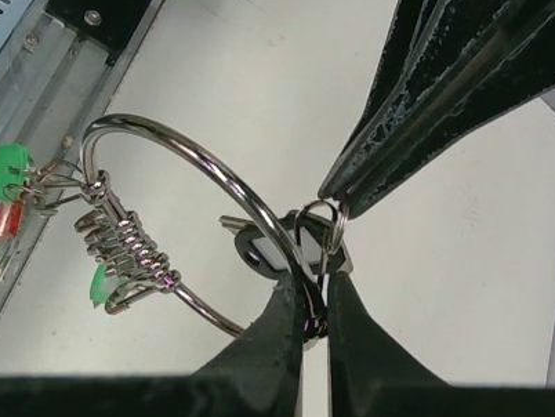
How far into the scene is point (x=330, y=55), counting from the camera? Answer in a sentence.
Point (x=330, y=55) sits about 63 centimeters away.

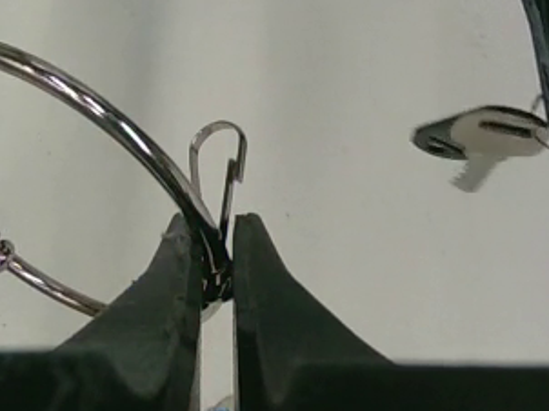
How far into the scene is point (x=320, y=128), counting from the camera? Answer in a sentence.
Point (x=320, y=128) sits about 53 centimeters away.

